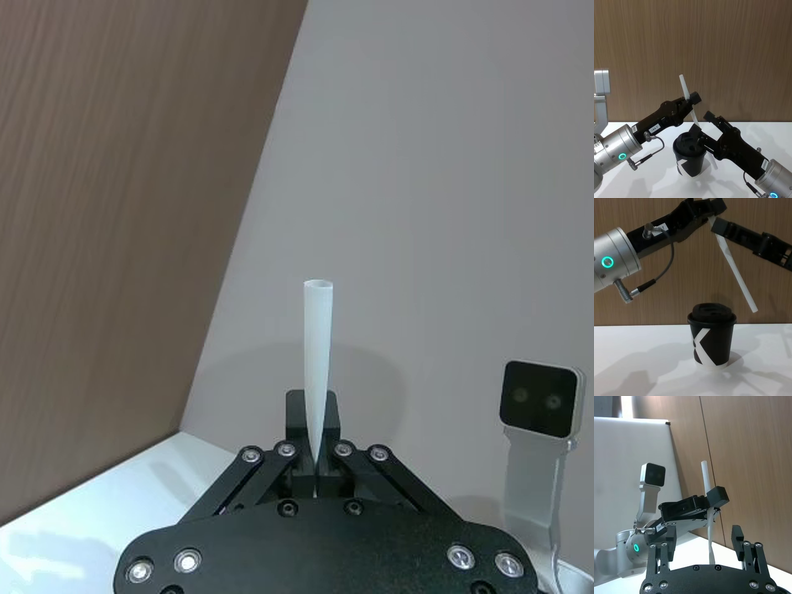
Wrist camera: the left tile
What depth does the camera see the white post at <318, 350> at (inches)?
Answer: 6.1 inches
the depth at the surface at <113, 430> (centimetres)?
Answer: 62.1 centimetres
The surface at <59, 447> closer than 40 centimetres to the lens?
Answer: no
